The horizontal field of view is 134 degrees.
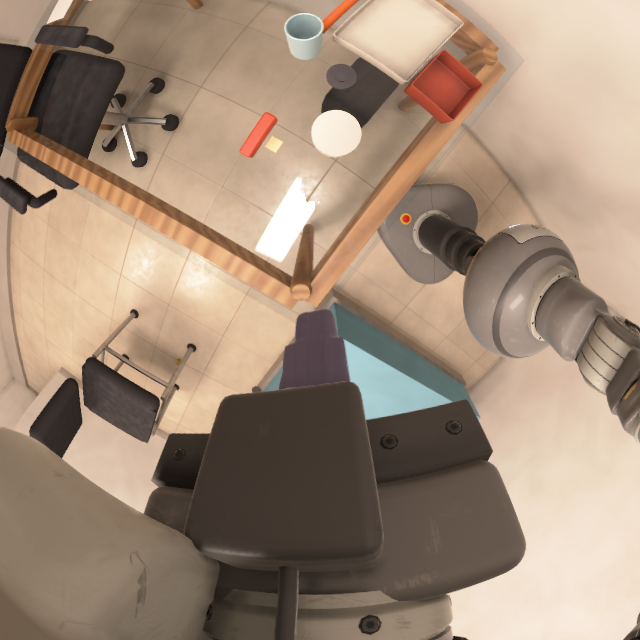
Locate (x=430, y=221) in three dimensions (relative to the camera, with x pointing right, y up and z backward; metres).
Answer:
(0.435, 0.388, -0.966)

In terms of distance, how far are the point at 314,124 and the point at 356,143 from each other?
3.29 inches

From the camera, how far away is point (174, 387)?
1.84m

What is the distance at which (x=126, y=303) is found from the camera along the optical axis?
1499mm

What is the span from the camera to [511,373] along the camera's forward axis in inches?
64.41

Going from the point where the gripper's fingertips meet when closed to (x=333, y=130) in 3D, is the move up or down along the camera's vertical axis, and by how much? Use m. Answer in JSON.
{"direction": "up", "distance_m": 0.346}

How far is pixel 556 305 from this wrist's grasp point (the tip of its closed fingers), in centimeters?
47.5

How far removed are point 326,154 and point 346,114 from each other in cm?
9.1

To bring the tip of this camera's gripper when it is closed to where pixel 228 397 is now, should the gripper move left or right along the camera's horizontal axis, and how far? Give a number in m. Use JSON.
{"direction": "left", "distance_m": 0.019}

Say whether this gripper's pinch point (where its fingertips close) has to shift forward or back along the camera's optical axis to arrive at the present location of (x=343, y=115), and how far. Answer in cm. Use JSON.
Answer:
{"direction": "forward", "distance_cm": 23.3}

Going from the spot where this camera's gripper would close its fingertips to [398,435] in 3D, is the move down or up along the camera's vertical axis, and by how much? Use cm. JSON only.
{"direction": "down", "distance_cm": 2.3}

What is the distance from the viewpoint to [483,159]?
108.9 cm

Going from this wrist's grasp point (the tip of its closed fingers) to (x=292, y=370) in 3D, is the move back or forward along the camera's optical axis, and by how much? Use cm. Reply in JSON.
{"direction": "back", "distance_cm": 4.8}

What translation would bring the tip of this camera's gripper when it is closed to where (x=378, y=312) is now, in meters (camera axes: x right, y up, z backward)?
(0.341, 0.050, -1.404)

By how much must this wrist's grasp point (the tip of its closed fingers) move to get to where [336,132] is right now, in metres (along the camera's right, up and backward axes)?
(0.030, 0.342, -0.250)

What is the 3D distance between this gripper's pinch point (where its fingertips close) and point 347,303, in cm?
120.5

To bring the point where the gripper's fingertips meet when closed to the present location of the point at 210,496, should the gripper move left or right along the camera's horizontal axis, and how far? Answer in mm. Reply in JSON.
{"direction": "left", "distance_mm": 17}

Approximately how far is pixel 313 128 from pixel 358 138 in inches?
3.27

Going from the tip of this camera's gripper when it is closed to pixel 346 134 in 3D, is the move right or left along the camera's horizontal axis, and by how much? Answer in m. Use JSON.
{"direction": "right", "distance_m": 0.048}

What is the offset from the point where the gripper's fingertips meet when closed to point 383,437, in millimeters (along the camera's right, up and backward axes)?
(17, -24, 94)
